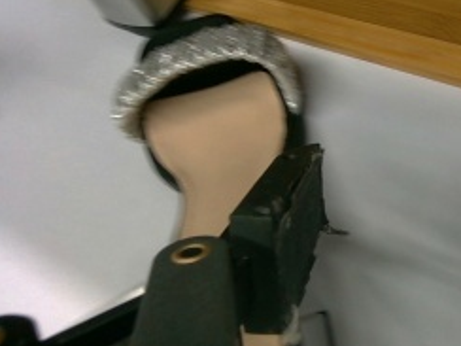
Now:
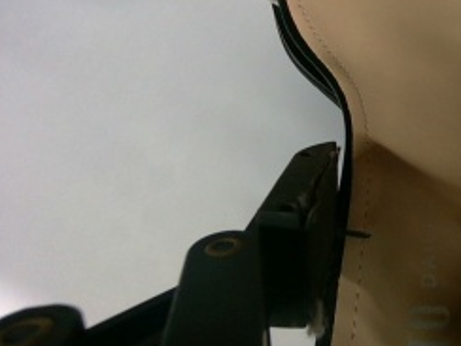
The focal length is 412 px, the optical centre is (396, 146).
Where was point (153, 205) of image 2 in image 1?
[157, 184]
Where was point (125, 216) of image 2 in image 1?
[132, 195]
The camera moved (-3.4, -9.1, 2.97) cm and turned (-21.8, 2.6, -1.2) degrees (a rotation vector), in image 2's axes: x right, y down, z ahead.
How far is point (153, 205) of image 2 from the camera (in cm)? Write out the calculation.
In image 1: (157, 184)
Lens distortion: small
Corrected for the turn = (157, 184) rotated by (21.8, -2.6, 1.2) degrees = (121, 17)
Parallax in y = 17 - 205 = -188 px
Pixels from centre = 17 - 146 = -129 px
Depth = (focal length × move down - pixels from centre × move ahead) / parallax = (412 × (-9.1) - (-129) × 2.97) / (-188) = (-3749.2 - (-383.13)) / (-188) = -3366.07 / (-188) = 17.9 cm
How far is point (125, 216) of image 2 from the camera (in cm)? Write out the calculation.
In image 1: (132, 195)
Lens distortion: small
Corrected for the turn = (132, 195) rotated by (21.8, -2.6, 1.2) degrees = (97, 28)
Parallax in y = 28 - 216 = -188 px
Pixels from centre = 28 - 146 = -118 px
Depth = (focal length × move down - pixels from centre × move ahead) / parallax = (412 × (-9.1) - (-118) × 2.97) / (-188) = (-3749.2 - (-350.46)) / (-188) = -3398.74 / (-188) = 18.1 cm
